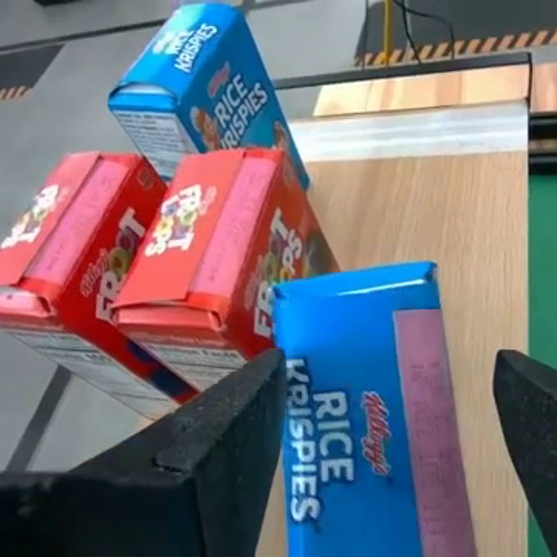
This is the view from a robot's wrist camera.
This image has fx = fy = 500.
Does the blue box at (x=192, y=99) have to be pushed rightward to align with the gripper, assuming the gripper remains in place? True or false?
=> True.
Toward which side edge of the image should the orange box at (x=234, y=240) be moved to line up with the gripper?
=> Right.
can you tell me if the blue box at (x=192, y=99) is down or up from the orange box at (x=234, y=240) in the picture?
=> Up.
